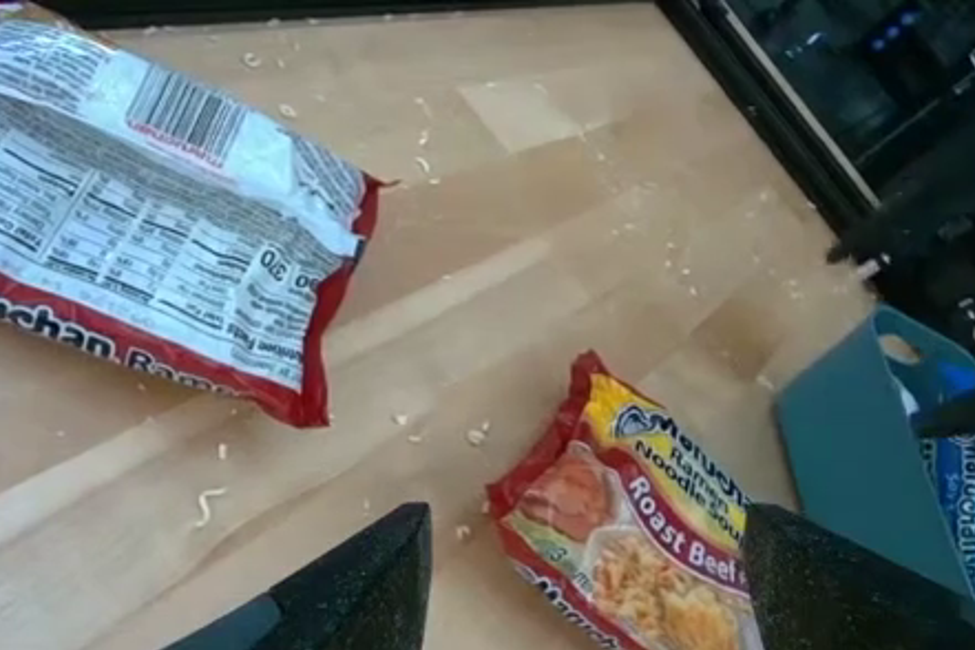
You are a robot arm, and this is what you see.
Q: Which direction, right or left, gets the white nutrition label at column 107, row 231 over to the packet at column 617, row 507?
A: Right
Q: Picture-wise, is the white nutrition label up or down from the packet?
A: Up
